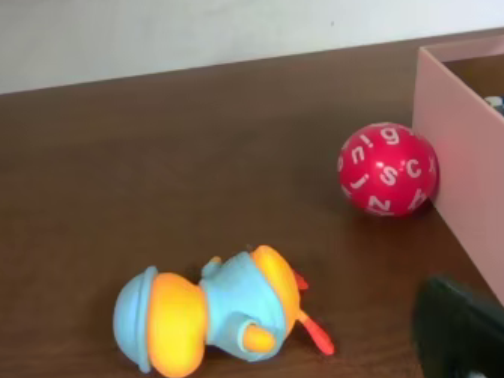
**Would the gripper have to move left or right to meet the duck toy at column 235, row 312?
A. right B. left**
A. right

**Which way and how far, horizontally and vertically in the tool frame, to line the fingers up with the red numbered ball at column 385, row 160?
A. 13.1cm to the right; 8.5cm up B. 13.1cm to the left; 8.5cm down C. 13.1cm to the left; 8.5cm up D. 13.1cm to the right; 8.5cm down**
D. 13.1cm to the right; 8.5cm down

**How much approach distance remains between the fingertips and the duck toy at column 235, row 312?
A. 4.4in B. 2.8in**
A. 4.4in

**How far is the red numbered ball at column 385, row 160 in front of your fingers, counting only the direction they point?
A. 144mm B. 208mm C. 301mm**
B. 208mm

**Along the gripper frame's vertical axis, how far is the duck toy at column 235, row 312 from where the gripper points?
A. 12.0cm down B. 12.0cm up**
A. 12.0cm down

